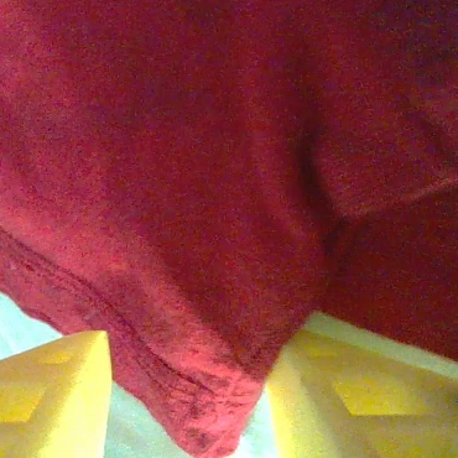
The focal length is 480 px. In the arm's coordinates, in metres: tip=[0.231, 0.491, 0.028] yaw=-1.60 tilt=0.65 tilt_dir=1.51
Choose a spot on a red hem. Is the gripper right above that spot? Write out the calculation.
Red hem: at (207, 409)
Where the gripper would land: (201, 337)
Offset right in the image ~ 0.002 m
Offset up in the image ~ -0.019 m
Image right, in the arm's axes = (cos(yaw), sin(yaw)) = (cos(-1.60), sin(-1.60)) = (-0.029, -1.000)
Image up, in the arm's axes = (-sin(yaw), cos(yaw)) = (1.000, -0.029)
Move = offset right * image right + offset up * image up = 0.002 * (-0.029, -1.000) + (-0.019) * (1.000, -0.029) = (-0.019, -0.001) m
Goal = tip + move = (0.231, 0.491) + (-0.019, -0.001) = (0.212, 0.490) m
Distance to move = sqrt((-0.019)**2 + (-0.001)**2) = 0.019 m
Lined up (within 0.02 m)? 0.019 < 0.02, so yes
